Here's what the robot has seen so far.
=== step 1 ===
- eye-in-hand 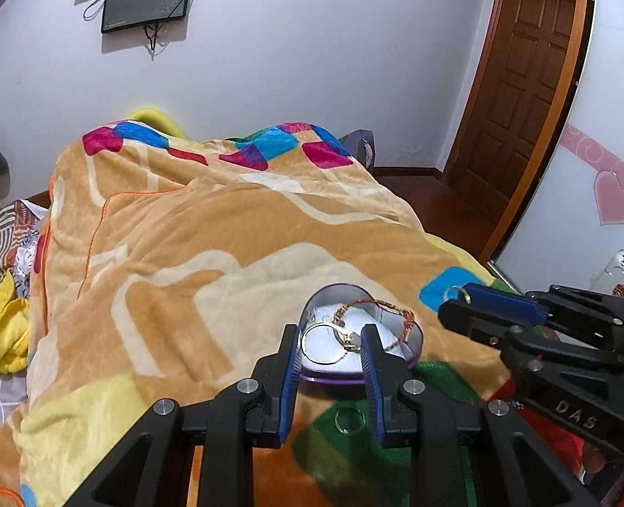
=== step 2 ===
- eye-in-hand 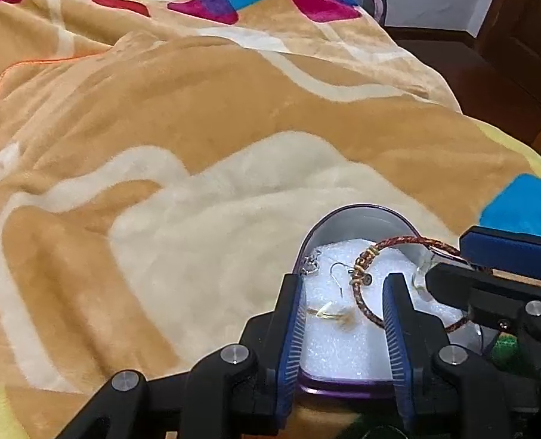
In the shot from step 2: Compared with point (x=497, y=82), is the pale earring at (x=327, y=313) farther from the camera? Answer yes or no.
No.
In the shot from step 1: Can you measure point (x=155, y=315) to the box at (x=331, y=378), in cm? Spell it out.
Sixteen centimetres.
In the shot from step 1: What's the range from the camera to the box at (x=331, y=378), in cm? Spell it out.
Seventeen centimetres.
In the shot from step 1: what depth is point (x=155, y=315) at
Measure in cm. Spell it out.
Twenty-one centimetres.
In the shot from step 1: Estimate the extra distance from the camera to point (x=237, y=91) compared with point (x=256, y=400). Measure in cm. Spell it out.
One hundred eleven centimetres.
